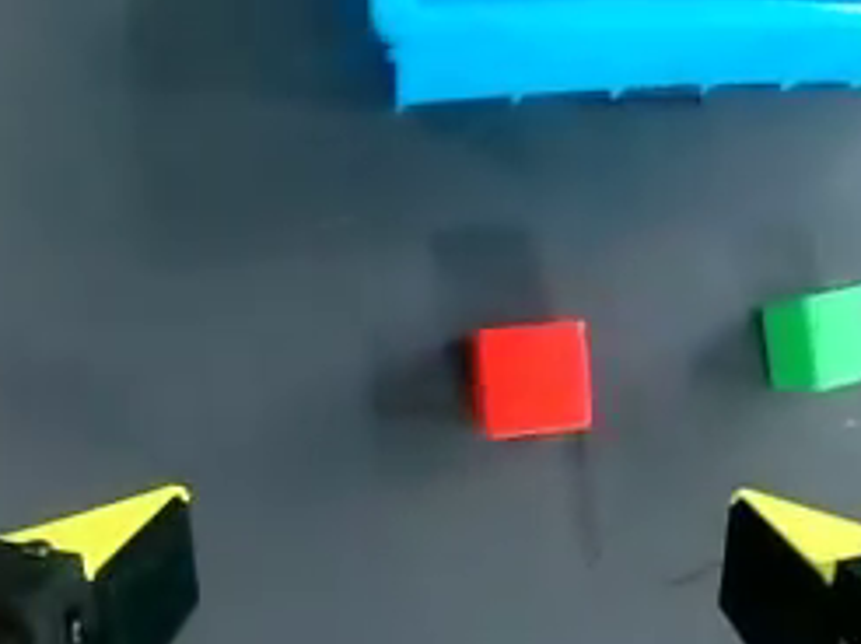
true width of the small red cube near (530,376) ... 33 mm.
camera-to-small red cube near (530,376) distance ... 198 mm.
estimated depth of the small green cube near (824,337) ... 207 mm.
